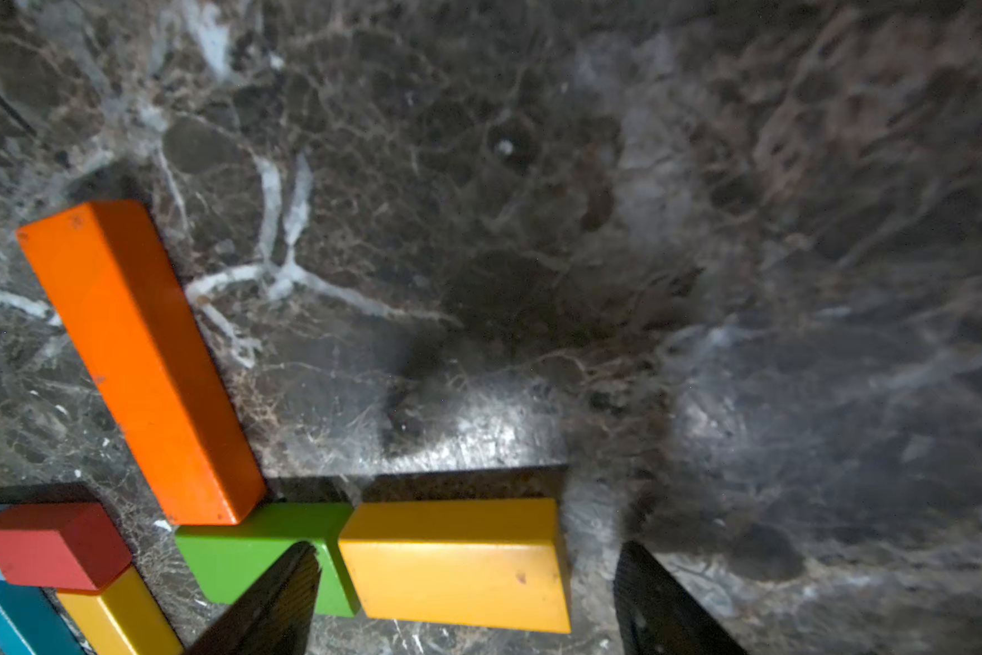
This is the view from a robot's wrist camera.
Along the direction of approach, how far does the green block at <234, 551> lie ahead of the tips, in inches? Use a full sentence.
Counting only the direction the gripper points, the green block at <234, 551> is ahead of the jaw tips by 0.6in.
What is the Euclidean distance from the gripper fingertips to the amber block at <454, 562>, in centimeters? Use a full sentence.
Measured from the fingertips, the amber block at <454, 562> is 0.3cm away.
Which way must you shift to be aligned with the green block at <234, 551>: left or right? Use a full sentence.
In this image, the green block at <234, 551> sits on the gripper's left.
